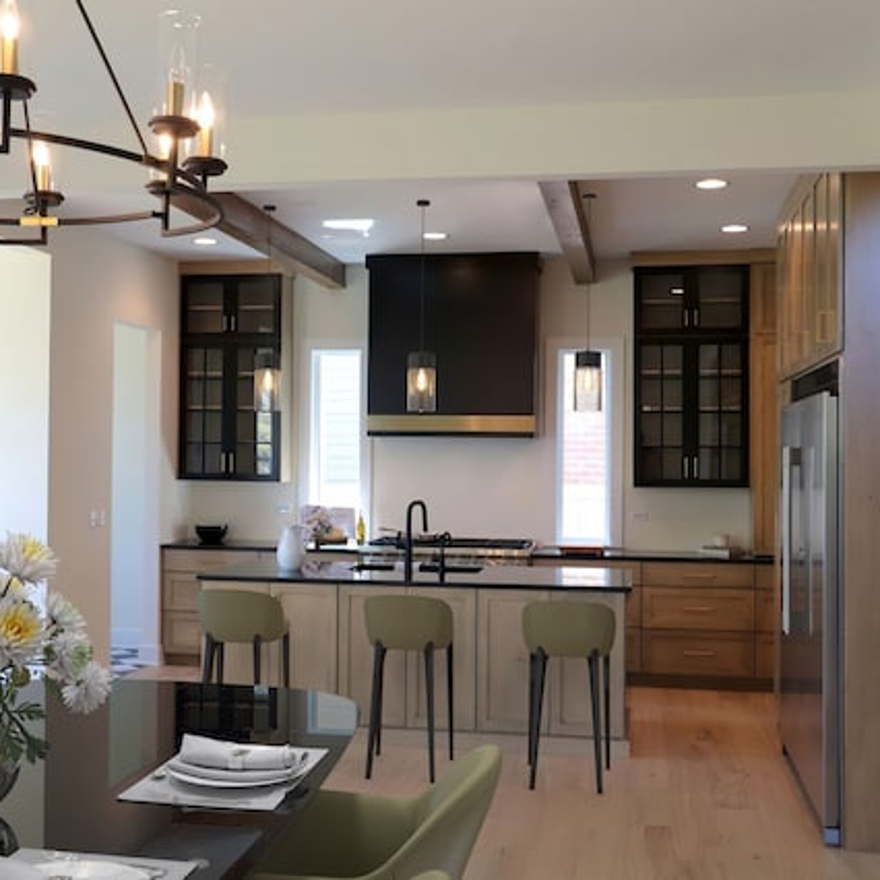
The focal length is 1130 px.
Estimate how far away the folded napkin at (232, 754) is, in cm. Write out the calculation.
Endpoints: (179, 749), (297, 763)
Actual size ≈ 25.0 cm
Apparent size = sqrt((297 - 179)^2 + (763 - 749)^2) = 119 px
Distance = focal length * actual size / apparent size = 1130 * 25.0 / 119 = 237.4 cm
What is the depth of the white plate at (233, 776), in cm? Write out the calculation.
Endpoints: (164, 775), (305, 767)
Actual size ≈ 28.5 cm
Apparent size = sqrt((305 - 164)^2 + (775 - 767)^2) = 141 px
Distance = focal length * actual size / apparent size = 1130 * 28.5 / 141 = 228.4 cm
